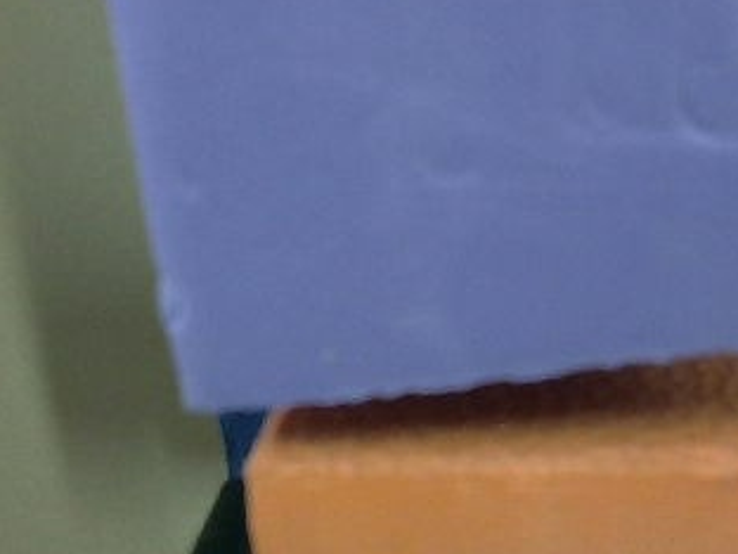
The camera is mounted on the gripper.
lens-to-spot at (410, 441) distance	9.7 cm
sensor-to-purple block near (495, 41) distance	7.6 cm
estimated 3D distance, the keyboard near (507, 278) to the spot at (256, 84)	keyboard not found
